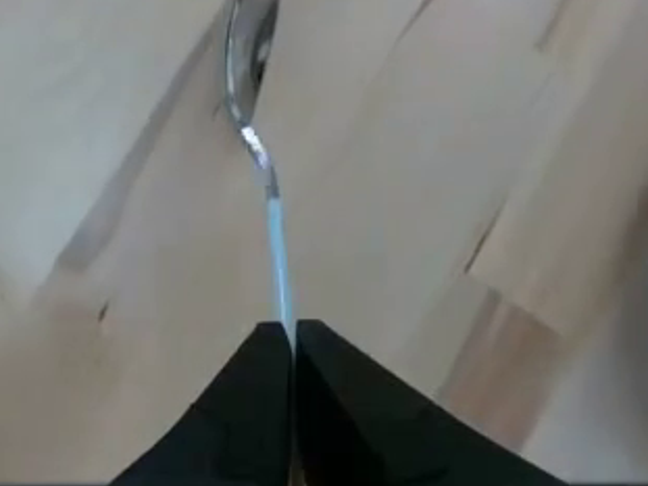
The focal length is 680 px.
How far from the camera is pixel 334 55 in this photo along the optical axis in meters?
0.182

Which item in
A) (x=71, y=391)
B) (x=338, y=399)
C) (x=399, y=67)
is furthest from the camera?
(x=399, y=67)

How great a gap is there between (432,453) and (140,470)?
28 mm

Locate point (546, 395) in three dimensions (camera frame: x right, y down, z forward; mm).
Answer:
(59, 41, 193)

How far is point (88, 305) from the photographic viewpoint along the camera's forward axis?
6.52 inches

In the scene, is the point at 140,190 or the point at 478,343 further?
the point at 478,343

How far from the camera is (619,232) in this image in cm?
19.9

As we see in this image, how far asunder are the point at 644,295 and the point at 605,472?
1.96 inches

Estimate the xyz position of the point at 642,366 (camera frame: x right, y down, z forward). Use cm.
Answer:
(8.7, 3.4, 20.0)

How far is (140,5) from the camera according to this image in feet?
0.557

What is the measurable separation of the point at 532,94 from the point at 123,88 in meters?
0.111

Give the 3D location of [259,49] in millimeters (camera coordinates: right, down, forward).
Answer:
(-17, -51, 177)

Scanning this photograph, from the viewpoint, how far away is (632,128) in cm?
20.1

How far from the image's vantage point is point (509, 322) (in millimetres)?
191

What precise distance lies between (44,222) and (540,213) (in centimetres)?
13.3

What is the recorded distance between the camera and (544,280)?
19.4cm

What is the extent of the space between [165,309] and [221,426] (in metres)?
0.105

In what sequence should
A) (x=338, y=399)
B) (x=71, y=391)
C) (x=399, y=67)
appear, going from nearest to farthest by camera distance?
(x=338, y=399), (x=71, y=391), (x=399, y=67)

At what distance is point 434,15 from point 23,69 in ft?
0.361

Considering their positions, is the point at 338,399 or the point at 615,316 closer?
the point at 338,399

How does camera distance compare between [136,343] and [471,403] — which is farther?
[471,403]

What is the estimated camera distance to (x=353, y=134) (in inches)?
7.18

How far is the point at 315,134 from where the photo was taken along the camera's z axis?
18.0cm
